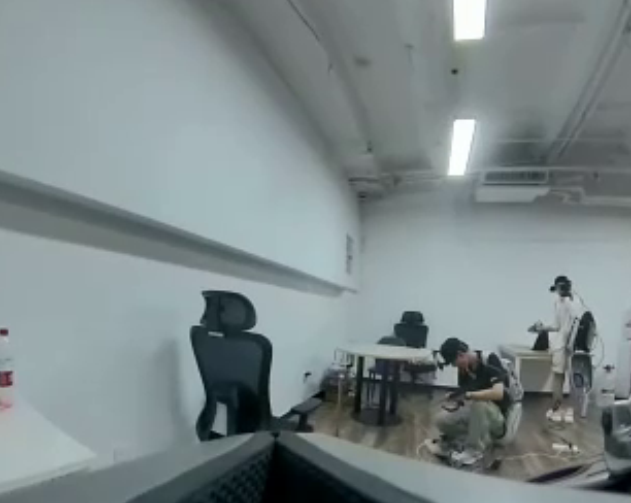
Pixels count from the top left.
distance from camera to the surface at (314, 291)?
137.7 in

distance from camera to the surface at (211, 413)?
54.0 in

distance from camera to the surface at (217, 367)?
55.1 in

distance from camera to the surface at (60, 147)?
32.9 in

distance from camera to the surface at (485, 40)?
91.7 in

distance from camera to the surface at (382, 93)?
121.1 in

